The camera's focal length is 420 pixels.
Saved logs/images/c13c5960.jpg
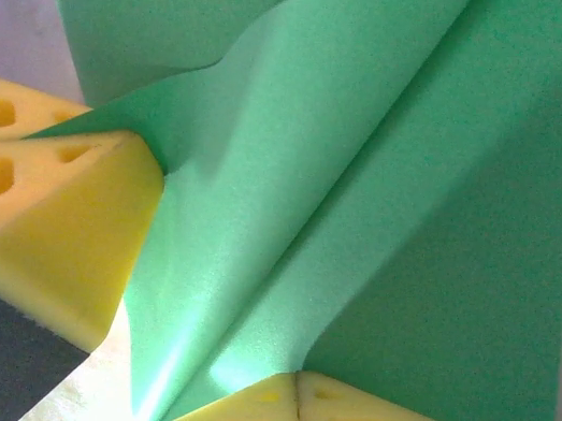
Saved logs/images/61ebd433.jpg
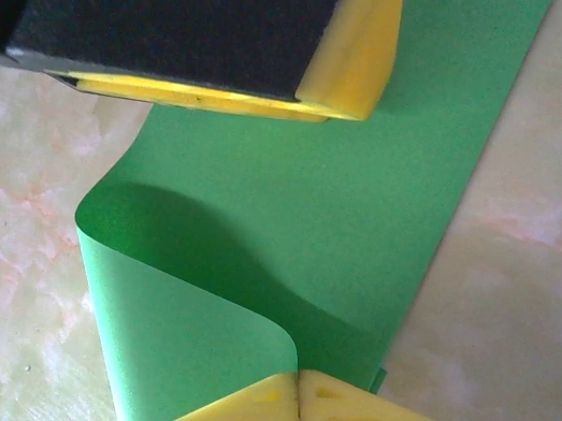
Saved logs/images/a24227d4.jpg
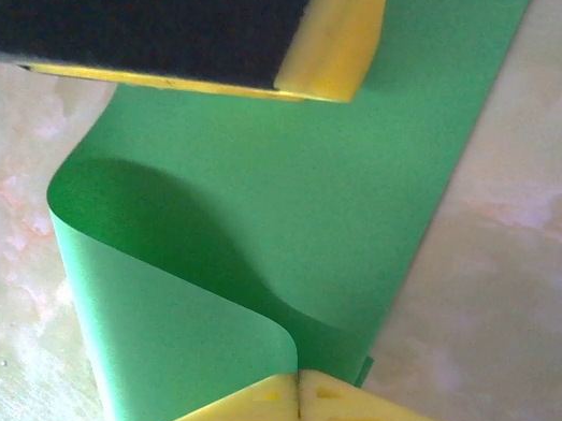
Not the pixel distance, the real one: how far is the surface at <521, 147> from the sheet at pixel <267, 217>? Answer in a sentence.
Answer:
The direct distance between the surface at <521, 147> and the sheet at pixel <267, 217> works out to 2.4 inches.
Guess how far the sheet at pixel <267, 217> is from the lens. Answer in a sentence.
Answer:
Judging by eye, the sheet at pixel <267, 217> is 4.2 inches from the camera.
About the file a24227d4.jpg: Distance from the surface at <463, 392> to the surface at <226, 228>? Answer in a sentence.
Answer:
The distance from the surface at <226, 228> to the surface at <463, 392> is 2.7 inches.
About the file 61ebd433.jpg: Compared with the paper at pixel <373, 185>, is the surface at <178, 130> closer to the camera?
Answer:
No.
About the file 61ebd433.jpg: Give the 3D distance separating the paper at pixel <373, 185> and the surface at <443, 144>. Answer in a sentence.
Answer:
The direct distance between the paper at pixel <373, 185> and the surface at <443, 144> works out to 0.8 inches.
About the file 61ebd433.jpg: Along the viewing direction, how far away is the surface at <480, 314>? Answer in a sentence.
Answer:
Looking through the camera, the surface at <480, 314> is about 3.6 inches away.
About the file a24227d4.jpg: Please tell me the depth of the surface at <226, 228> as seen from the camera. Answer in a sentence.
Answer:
Measured from the camera, the surface at <226, 228> is 4.3 inches away.
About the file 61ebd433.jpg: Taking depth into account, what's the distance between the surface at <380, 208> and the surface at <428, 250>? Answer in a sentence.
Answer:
The surface at <428, 250> lies at a distance from the surface at <380, 208> of about 0.6 inches.
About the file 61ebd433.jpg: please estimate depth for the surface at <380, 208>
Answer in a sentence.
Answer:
The distance from the camera to the surface at <380, 208> is 4.1 inches.
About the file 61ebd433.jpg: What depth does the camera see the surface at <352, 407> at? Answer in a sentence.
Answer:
Seen from the camera, the surface at <352, 407> lies at a depth of 2.8 inches.
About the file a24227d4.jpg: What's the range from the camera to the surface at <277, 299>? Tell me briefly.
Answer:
The scene depth at the surface at <277, 299> is 4.1 inches.
